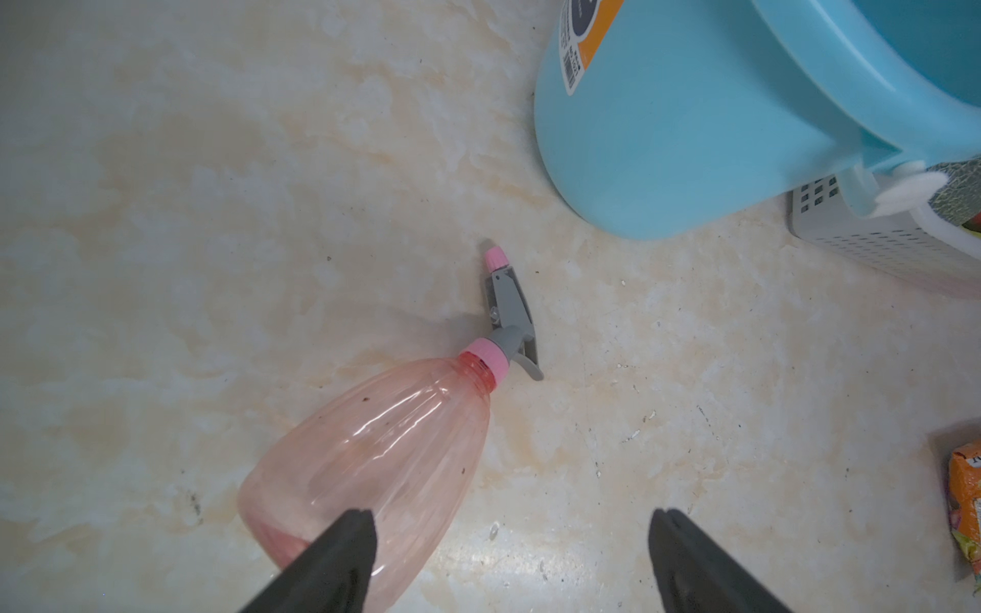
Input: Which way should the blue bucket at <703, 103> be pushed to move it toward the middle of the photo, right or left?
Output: Left.
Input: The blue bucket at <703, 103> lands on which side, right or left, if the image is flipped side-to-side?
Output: Left.
